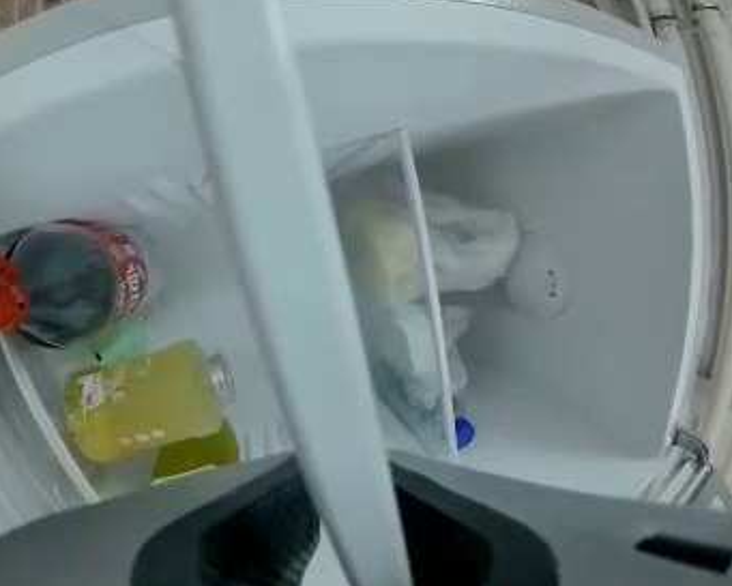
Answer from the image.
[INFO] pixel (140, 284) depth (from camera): 0.281 m.
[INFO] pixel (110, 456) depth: 0.223 m.
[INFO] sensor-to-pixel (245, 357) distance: 0.504 m.
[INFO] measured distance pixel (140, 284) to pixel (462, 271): 0.376 m.
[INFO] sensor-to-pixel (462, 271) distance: 0.415 m.
